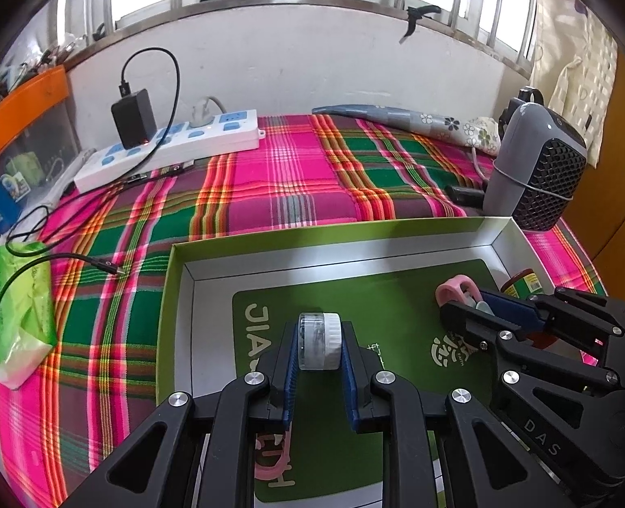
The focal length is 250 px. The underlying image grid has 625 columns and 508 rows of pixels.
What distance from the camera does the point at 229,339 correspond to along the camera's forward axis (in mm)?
122

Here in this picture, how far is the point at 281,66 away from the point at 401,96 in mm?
260

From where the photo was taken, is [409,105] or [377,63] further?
[409,105]

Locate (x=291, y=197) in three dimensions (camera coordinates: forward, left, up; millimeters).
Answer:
(188, 16, 43)

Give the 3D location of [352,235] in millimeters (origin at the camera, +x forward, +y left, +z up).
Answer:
(139, -22, 10)

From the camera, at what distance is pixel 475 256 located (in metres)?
0.17

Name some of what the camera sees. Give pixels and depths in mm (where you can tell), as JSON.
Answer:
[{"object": "tabletop", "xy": [296, 184], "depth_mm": 217}, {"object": "white power strip", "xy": [174, 145], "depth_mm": 223}, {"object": "white plastered wall", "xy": [316, 70], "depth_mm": 378}, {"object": "black adapter", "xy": [133, 117], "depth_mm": 196}, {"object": "pale patterned curtain", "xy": [580, 78]}]

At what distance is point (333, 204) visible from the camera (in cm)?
18.7

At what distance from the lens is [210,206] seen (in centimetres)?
18.7

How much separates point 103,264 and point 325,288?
0.519ft

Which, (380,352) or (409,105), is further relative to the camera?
(409,105)

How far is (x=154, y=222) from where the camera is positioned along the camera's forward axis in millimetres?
179

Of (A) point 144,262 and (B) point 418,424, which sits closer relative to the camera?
(B) point 418,424

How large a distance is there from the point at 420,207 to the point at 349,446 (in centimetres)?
18.1

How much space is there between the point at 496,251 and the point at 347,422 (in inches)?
7.05

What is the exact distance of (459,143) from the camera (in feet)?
0.97

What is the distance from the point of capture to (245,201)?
0.19m

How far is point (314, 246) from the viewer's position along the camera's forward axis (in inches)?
5.51
